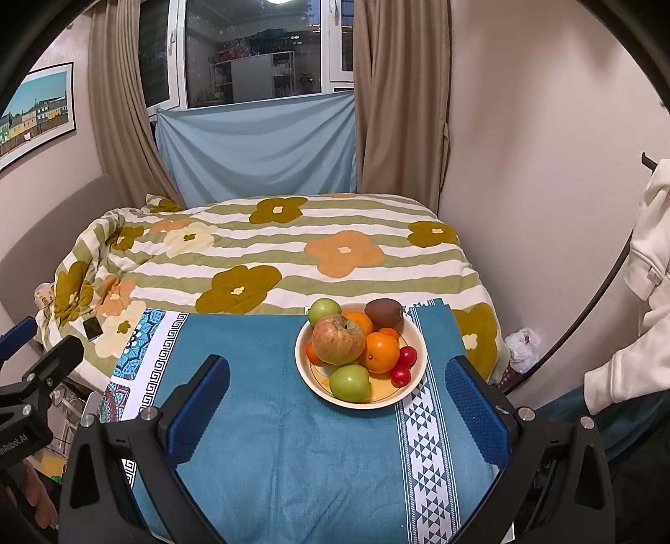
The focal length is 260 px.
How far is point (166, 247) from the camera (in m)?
0.979
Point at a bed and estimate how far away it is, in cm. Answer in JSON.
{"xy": [272, 251], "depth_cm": 94.8}
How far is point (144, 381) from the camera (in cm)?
34.3
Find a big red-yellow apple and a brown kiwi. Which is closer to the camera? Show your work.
Big red-yellow apple: at (338, 344), depth: about 31.8 cm
Brown kiwi: at (384, 313), depth: about 40.2 cm
Depths: 31.8 < 40.2
Closer: big red-yellow apple
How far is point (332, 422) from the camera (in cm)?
32.3
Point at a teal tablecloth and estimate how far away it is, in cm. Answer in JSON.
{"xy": [293, 460], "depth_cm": 27.8}
